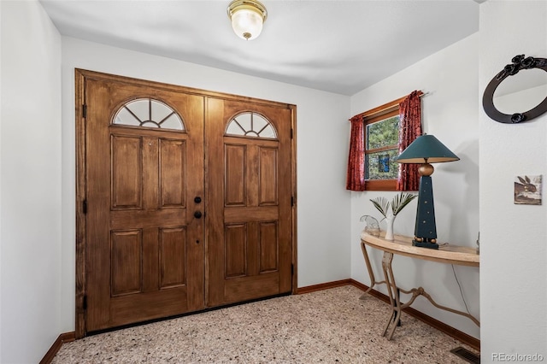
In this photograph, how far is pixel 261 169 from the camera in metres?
2.92

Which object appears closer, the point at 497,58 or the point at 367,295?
the point at 497,58

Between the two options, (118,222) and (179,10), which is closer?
(179,10)

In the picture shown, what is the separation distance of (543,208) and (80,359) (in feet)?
10.4

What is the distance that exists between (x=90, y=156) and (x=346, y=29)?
244 cm

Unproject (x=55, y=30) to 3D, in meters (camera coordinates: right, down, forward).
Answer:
(-1.77, -1.24, 2.04)

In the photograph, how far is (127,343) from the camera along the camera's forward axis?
208 cm

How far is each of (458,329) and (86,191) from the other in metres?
3.45

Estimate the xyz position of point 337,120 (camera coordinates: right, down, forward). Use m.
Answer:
(0.86, -0.84, 3.39)

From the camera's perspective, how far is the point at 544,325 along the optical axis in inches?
50.4

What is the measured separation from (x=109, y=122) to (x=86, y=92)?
0.30 metres

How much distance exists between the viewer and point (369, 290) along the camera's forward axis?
2873mm

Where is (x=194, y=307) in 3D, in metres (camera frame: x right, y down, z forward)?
(-0.81, 1.29, 2.57)

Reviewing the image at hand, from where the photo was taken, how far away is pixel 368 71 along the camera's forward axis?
2.76 meters

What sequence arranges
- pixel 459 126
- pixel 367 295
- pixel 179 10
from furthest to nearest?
1. pixel 367 295
2. pixel 459 126
3. pixel 179 10

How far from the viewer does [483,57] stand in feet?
5.12

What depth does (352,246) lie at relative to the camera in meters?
3.42

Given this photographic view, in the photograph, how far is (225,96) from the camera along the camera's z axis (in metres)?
2.74

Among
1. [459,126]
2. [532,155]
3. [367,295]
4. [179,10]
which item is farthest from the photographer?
[367,295]

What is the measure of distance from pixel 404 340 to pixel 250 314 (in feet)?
4.66

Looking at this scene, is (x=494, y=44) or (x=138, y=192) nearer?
(x=494, y=44)

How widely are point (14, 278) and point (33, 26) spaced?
5.32 ft

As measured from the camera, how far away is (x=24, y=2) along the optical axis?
157 centimetres
